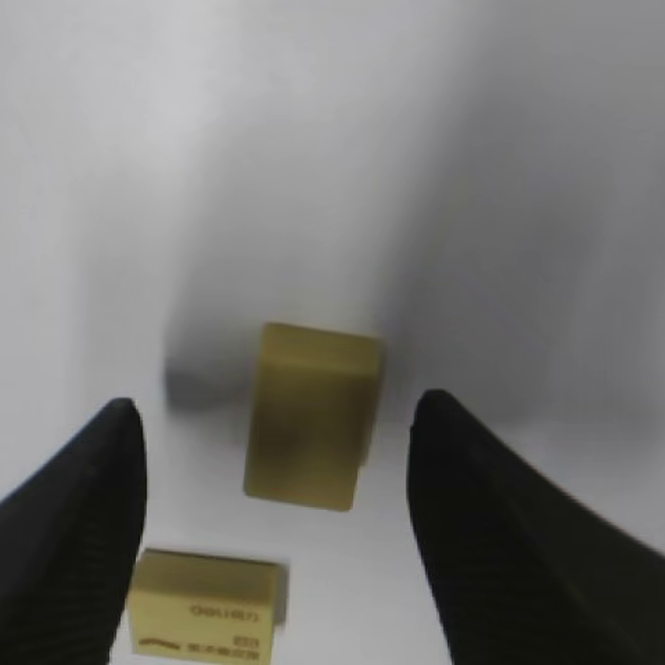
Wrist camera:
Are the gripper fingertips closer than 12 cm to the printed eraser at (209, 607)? Yes
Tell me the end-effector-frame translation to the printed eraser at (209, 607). 1.5 cm left / 4.5 cm down / 0.7 cm forward
